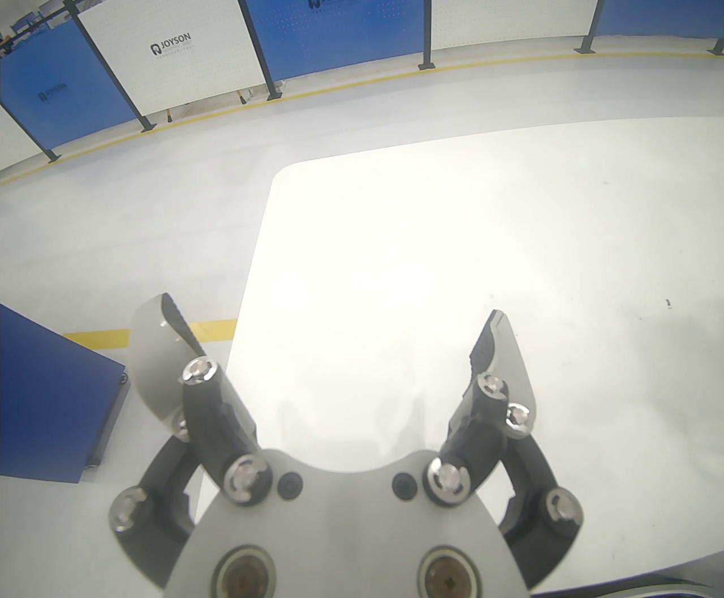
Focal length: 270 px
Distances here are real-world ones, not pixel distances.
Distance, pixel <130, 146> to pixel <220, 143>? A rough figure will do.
About 1.3 m.
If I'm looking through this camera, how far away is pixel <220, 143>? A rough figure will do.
2.3 m from the camera.
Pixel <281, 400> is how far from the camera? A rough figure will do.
0.3 m from the camera.
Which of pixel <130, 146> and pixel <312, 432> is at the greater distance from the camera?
Pixel <130, 146> is the farther one.
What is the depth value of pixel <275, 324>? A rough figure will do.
Estimated at 0.3 m.
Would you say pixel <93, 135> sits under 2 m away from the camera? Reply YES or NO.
NO
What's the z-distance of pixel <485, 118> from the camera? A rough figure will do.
I'd estimate 1.8 m.
